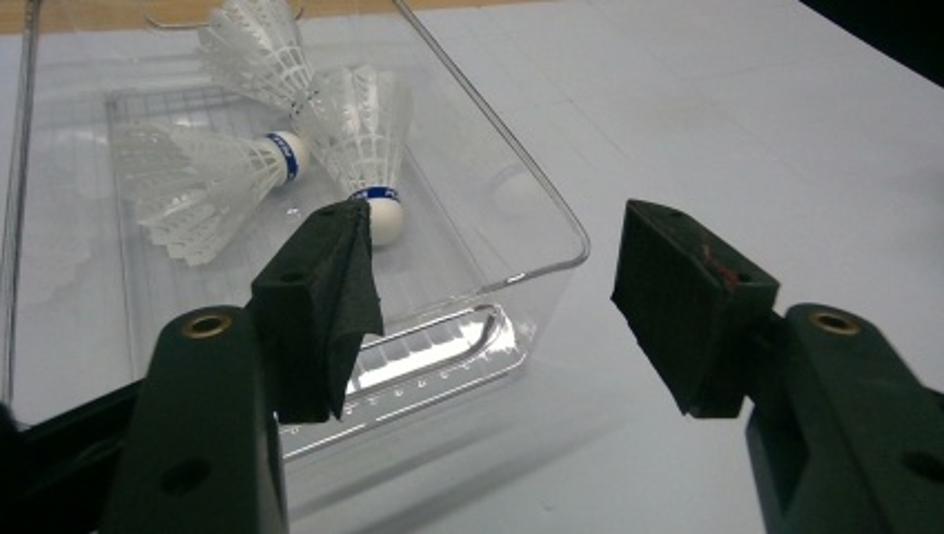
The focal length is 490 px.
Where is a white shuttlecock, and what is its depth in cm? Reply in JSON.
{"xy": [199, 174], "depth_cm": 18.7}
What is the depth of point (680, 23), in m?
0.481
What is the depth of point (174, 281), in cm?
21.3
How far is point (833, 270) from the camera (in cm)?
28.6
